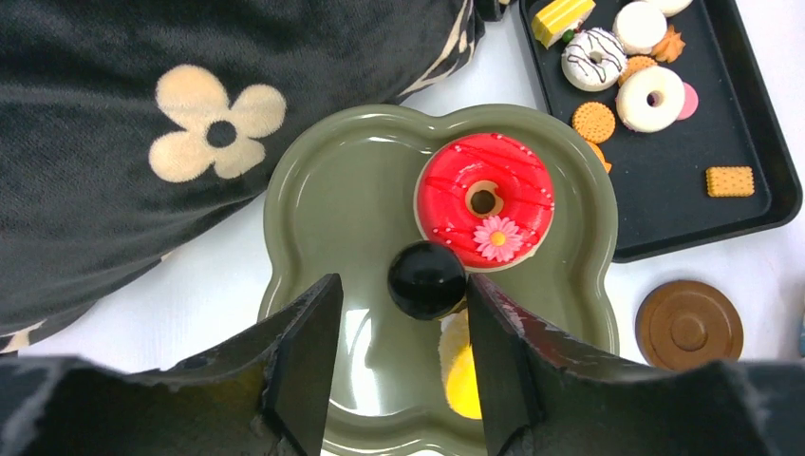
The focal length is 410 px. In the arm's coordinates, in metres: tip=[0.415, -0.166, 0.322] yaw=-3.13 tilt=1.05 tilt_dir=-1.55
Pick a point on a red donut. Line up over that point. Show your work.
Red donut: at (484, 187)
Going straight down, the gripper lands at: (404, 281)
Offset right in the picture ≈ 0.037 m
Offset up in the picture ≈ 0.044 m
Picture right, in the arm's axes = (cos(yaw), sin(yaw)) = (cos(-3.13), sin(-3.13)) = (-1.000, -0.012)
Picture up, in the arm's axes = (-sin(yaw), cos(yaw)) = (0.012, -1.000)
Move = offset right · picture right + offset up · picture up = 0.037 · (-1.000, -0.012) + 0.044 · (0.012, -1.000) = (-0.036, -0.044) m
Goal = tip + move = (0.415, -0.166) + (-0.036, -0.044) = (0.379, -0.210) m
Length of the move = √((-0.036)² + (-0.044)²) = 0.057 m
Lined up before the move (within 0.02 m)? 0.057 ≥ 0.02, so no
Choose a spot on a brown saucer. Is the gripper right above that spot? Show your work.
Brown saucer: at (688, 330)
Going straight down, the gripper lands at: (404, 281)
Offset right in the picture ≈ 0.295 m
Offset up in the picture ≈ -0.045 m
Picture right, in the arm's axes = (cos(yaw), sin(yaw)) = (cos(-3.13), sin(-3.13)) = (-1.000, -0.012)
Picture up, in the arm's axes = (-sin(yaw), cos(yaw)) = (0.012, -1.000)
Move = offset right · picture right + offset up · picture up = 0.295 · (-1.000, -0.012) + (-0.045) · (0.012, -1.000) = (-0.296, 0.041) m
Goal = tip + move = (0.415, -0.166) + (-0.296, 0.041) = (0.119, -0.125) m
Length of the move = √((-0.296)² + 0.041²) = 0.299 m
Lined up (within 0.02 m)? 0.299 ≥ 0.02, so no
